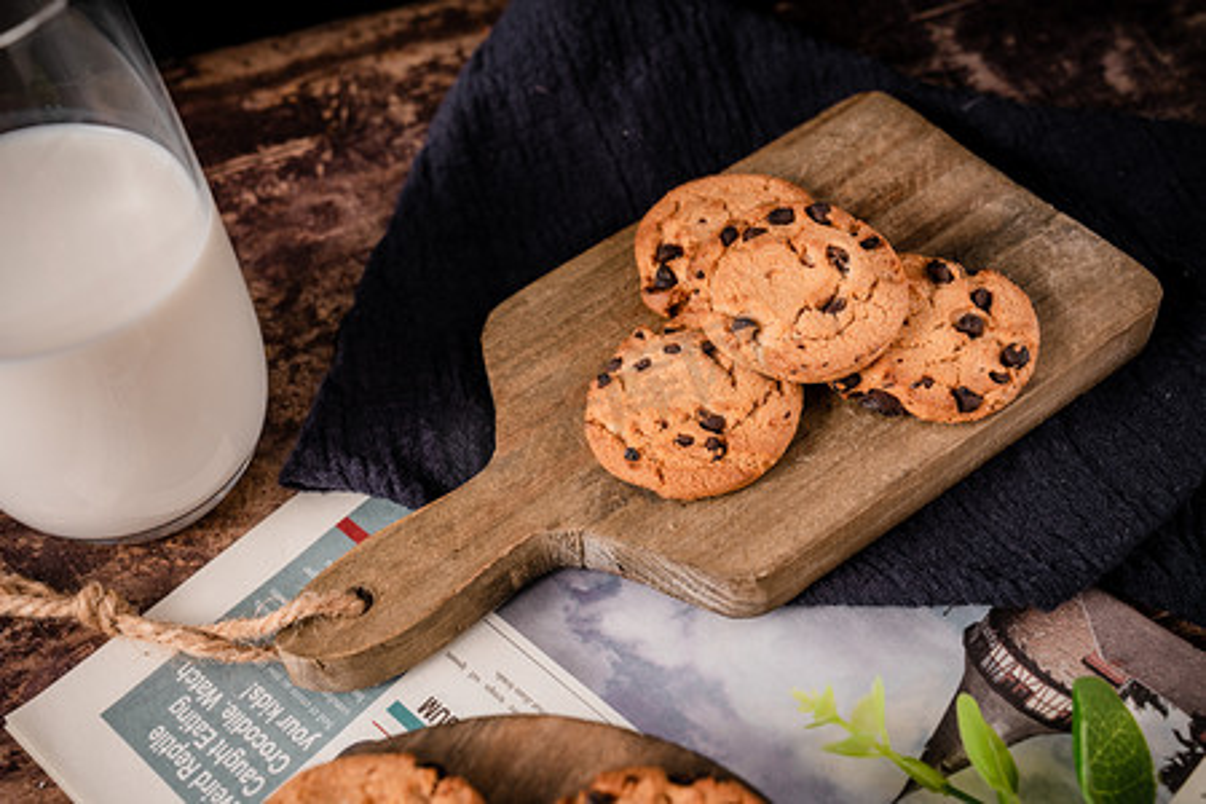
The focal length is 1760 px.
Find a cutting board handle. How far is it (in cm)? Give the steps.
Position in the image: (427, 582)
Edge pixels: (290, 674), (553, 513)
Size in pixels = sqrt((553 - 290)**2 + (674 - 513)**2) = 308 px
Actual size ~ 8.8 cm
Depth = focal length * actual size / size in pixels = 1760 * 8.8 / 308 = 50.3 cm
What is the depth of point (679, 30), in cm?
64.6
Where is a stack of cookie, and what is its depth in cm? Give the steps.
Position in the image: (786, 336)
Edge pixels: (598, 373), (1027, 298)
Size in pixels = sqrt((1027 - 598)**2 + (373 - 298)**2) = 436 px
Actual size ~ 12.5 cm
Depth = focal length * actual size / size in pixels = 1760 * 12.5 / 436 = 50.5 cm
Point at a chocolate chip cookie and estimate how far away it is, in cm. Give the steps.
Position in the image: (687, 416)
Edge pixels: (588, 397), (794, 435)
Size in pixels = sqrt((794 - 588)**2 + (435 - 397)**2) = 209 px
Actual size ~ 6.0 cm
Depth = focal length * actual size / size in pixels = 1760 * 6.0 / 209 = 50.5 cm
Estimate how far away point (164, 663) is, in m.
0.52
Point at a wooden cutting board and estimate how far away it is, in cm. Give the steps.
Position in the image: (818, 464)
Edge pixels: (288, 649), (1084, 231)
Size in pixels = sqrt((1084 - 288)**2 + (649 - 231)**2) = 899 px
Actual size ~ 26.3 cm
Depth = focal length * actual size / size in pixels = 1760 * 26.3 / 899 = 51.5 cm
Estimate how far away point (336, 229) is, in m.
0.62
